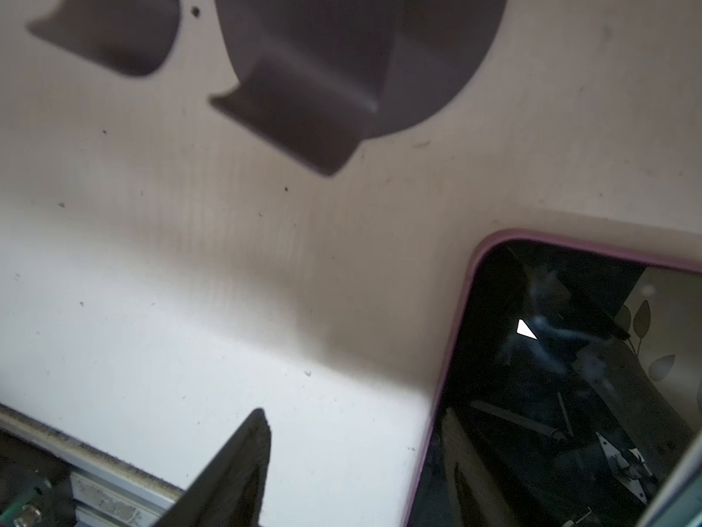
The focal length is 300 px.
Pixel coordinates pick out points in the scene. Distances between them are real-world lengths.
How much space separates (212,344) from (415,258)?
0.311 ft

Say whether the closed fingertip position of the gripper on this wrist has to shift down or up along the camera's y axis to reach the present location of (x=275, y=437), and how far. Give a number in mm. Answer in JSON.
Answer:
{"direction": "down", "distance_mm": 27}

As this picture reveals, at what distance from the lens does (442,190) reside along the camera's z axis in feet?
0.294

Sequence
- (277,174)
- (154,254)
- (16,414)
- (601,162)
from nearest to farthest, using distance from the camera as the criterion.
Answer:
1. (601,162)
2. (277,174)
3. (154,254)
4. (16,414)

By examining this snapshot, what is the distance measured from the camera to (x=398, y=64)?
0.267 feet

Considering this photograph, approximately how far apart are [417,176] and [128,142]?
0.353 ft

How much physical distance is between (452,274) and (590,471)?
82 mm

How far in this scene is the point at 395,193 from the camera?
0.093m

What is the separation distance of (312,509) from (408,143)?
16.2 cm

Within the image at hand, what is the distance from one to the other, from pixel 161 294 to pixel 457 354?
123mm

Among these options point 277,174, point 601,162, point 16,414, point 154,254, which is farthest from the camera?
point 16,414

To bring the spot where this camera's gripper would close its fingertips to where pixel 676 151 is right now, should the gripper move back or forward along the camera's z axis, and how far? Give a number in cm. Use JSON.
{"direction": "back", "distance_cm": 2.3}

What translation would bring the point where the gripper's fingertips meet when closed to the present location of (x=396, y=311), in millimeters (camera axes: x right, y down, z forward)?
(15, -32, 10)

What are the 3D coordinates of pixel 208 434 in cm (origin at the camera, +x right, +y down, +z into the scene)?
(-7.0, 7.9, 15.0)

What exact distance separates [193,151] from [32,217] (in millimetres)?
92

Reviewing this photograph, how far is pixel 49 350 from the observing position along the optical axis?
161 mm

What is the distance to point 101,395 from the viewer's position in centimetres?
16.2

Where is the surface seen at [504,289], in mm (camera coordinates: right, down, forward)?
(49, 8, 93)

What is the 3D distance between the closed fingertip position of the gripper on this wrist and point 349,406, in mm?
28

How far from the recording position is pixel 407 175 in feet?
0.298

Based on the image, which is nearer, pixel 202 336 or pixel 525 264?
pixel 525 264

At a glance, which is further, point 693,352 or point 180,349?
point 180,349

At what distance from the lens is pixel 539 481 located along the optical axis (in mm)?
109

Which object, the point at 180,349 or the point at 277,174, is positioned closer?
the point at 277,174

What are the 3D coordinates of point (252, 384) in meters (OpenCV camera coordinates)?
(-0.043, 0.050, 0.133)

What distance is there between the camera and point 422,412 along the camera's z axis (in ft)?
0.379

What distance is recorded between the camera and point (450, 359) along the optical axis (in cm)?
10.5
